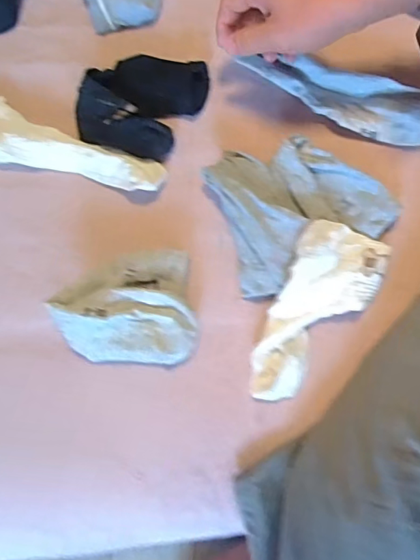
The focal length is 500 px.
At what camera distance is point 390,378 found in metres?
0.435

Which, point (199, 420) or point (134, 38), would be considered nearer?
point (199, 420)

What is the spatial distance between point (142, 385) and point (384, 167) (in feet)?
1.049

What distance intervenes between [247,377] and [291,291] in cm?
9.0

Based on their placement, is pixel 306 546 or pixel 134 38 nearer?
pixel 306 546

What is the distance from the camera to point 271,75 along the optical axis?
1.581ft

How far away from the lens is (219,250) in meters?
0.502

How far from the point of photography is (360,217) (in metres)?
0.470

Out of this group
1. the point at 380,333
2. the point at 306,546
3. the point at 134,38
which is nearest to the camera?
the point at 306,546

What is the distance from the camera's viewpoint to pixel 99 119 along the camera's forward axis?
511 millimetres

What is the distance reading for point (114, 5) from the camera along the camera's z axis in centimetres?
51.6

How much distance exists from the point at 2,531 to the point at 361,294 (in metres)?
0.381

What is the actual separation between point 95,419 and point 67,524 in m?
0.094

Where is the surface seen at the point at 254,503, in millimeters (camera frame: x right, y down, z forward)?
(42, 186, 474)

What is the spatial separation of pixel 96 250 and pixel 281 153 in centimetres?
20.6

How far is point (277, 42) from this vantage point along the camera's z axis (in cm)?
39.5

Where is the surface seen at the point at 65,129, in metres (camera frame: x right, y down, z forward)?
(-0.155, -0.164, 0.538)

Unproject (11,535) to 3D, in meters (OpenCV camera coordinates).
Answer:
(-0.170, 0.217, 0.524)

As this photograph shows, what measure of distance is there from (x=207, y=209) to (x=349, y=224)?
5.65 inches

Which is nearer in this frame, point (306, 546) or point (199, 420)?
point (306, 546)

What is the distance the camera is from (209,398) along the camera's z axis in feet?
1.605

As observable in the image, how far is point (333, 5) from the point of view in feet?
1.195

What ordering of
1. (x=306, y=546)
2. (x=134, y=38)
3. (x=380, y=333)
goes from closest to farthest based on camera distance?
(x=306, y=546)
(x=380, y=333)
(x=134, y=38)
